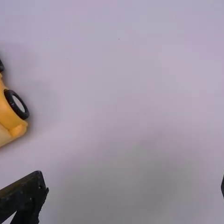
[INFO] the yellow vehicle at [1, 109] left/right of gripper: Left.
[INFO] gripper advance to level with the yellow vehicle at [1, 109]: 47 mm.
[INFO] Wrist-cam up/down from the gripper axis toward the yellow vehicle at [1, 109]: Up.
